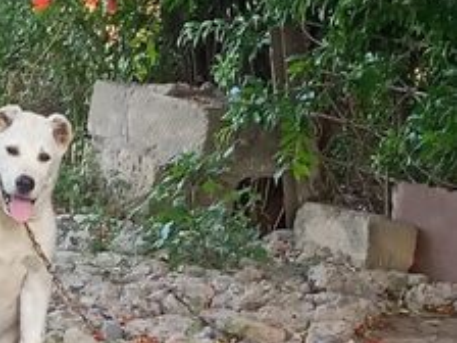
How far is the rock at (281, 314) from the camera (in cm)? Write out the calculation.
Endpoints: (257, 314), (311, 314)
Physical span ≈ 15.6 cm
Span in the image = 311 - 257 = 54 px
Focal length ≈ 1560 px
Distance from the camera = focal length · physical span / span in the image = 1560 · 15.6 / 54 = 450.7 cm
